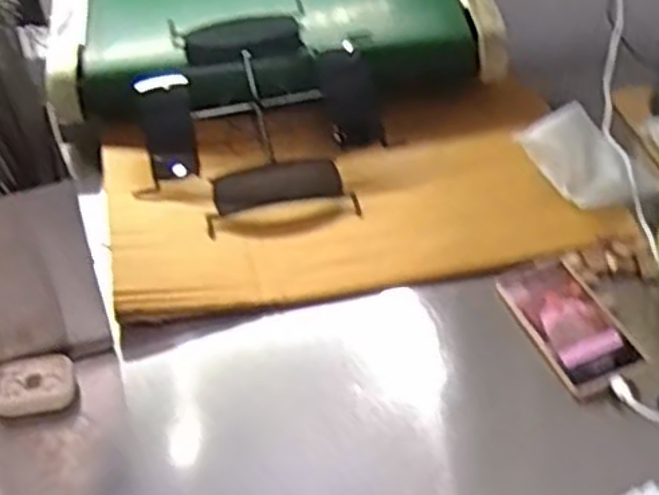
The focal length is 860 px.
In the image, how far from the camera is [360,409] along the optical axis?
1637 millimetres

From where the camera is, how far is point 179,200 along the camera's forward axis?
99.3 cm

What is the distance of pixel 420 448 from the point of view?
5.432 feet

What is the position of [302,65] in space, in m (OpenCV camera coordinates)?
(-0.034, -0.229, 1.072)

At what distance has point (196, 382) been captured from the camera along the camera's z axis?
1.536 metres

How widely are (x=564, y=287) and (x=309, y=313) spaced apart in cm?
71.8

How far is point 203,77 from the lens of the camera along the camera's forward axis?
1063 mm

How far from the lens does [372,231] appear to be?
97.0 cm

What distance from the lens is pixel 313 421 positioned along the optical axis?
1622mm

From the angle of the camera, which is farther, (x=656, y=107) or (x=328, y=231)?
(x=656, y=107)

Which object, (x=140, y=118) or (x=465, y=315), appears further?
(x=465, y=315)

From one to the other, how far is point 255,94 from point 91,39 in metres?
0.245

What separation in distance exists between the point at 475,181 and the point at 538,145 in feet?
0.287

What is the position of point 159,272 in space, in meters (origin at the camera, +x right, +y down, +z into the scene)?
(-0.180, 0.027, 0.908)

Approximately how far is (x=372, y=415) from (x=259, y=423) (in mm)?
210

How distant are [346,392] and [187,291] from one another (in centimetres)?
79.1

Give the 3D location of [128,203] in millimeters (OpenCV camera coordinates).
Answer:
(-230, -50, 973)

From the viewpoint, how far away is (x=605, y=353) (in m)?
0.818

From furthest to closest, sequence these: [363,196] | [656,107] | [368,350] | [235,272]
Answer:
[368,350] → [656,107] → [363,196] → [235,272]

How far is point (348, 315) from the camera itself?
61.64 inches

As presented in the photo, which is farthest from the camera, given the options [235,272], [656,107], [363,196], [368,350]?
[368,350]

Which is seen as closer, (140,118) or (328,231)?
(328,231)

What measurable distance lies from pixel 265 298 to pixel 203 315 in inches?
2.63
